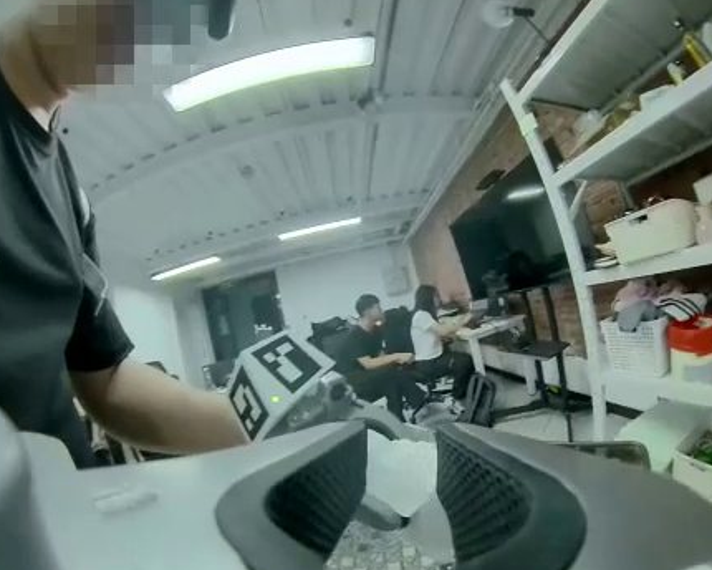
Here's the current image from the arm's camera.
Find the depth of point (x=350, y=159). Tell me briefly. The depth is 2.73 m.
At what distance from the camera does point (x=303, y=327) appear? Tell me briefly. It's 4.61 m away.
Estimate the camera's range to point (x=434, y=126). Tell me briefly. It's about 2.33 m away.
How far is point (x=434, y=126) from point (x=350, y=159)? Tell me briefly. Best guess: 1.00 m.
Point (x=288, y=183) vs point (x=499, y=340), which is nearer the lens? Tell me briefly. Closer: point (x=499, y=340)
